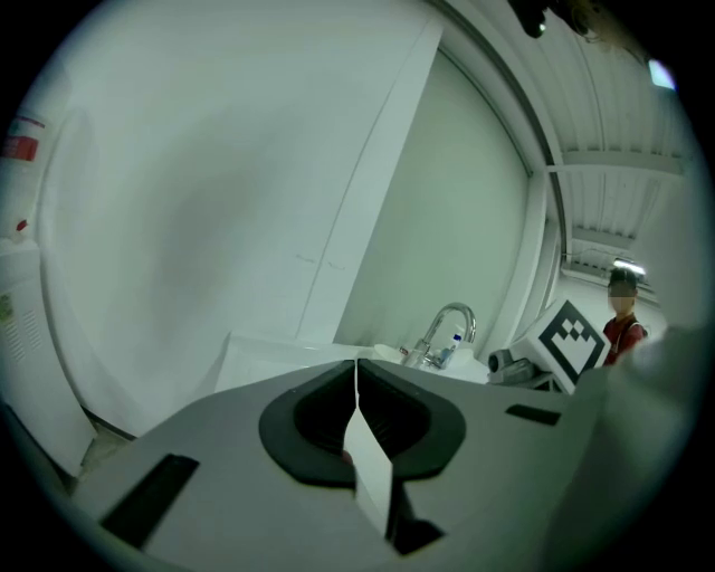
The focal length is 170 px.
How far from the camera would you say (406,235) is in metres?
0.604

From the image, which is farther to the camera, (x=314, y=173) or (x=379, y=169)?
(x=379, y=169)

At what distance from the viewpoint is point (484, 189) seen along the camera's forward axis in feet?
2.509

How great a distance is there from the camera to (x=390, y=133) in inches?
13.52

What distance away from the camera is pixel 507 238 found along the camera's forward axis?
100.6 centimetres

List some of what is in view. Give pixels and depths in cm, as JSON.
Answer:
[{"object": "faucet", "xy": [432, 327], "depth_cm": 45.7}]

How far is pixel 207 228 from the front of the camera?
25.1cm

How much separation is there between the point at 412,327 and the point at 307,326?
20.60 inches

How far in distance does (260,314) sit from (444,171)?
0.866 meters

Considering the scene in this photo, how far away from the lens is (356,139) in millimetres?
320

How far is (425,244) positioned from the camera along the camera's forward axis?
0.653 metres

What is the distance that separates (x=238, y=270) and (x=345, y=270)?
22.9cm

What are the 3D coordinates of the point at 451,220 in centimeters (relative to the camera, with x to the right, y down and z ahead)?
(43.8, -29.2, 69.1)

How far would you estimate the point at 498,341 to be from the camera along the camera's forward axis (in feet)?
3.823

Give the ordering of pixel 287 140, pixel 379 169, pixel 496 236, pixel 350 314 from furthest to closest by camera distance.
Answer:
pixel 496 236, pixel 350 314, pixel 379 169, pixel 287 140

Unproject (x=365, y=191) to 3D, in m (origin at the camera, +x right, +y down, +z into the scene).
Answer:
(0.021, -0.213, 0.360)

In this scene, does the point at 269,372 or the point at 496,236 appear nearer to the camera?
the point at 269,372

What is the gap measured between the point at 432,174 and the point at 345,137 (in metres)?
0.460
